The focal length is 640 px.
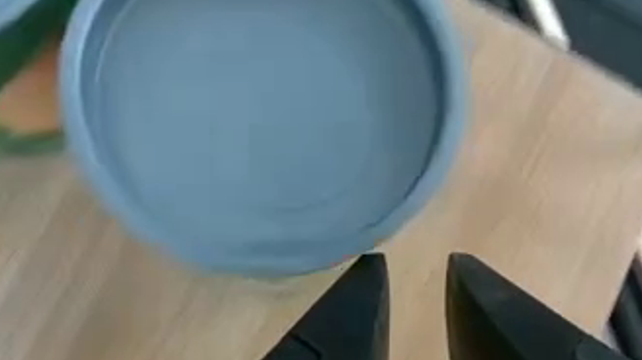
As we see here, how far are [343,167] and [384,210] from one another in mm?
10

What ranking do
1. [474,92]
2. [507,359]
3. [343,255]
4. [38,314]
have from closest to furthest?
[507,359], [343,255], [38,314], [474,92]

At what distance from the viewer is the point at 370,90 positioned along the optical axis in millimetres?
109

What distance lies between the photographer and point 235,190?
0.104 metres

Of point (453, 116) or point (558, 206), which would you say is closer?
point (453, 116)

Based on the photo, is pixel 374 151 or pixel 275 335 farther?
pixel 275 335

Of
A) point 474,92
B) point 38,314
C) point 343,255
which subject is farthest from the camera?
point 474,92

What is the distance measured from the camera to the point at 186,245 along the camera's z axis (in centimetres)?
9.8

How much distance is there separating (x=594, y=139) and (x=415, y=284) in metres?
0.064

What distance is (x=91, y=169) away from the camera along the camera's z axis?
98mm

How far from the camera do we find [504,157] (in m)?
0.164

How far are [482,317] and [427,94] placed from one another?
41 millimetres

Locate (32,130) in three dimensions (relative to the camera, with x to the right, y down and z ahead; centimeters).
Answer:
(-6.0, -1.0, 13.9)

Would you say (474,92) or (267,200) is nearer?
(267,200)

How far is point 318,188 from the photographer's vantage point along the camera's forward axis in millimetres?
104

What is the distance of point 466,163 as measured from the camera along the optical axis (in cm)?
16.3

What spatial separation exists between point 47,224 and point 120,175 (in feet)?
0.198

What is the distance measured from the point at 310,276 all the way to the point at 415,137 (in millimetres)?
60

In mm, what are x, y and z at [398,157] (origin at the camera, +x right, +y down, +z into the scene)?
(13, -4, 104)

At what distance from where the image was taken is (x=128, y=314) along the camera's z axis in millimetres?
148

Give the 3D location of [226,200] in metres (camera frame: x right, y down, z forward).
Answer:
(-0.015, 0.003, 0.103)

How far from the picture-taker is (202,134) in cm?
10.6
